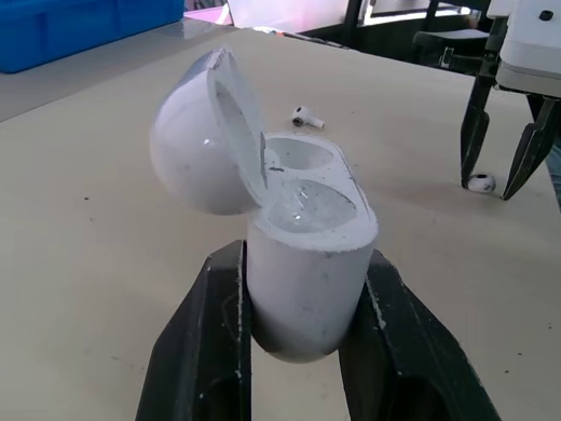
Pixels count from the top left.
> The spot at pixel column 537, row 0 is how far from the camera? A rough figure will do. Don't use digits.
eight inches
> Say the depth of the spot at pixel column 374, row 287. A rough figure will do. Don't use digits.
three inches
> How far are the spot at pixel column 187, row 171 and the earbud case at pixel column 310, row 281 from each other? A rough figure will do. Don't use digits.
one inch
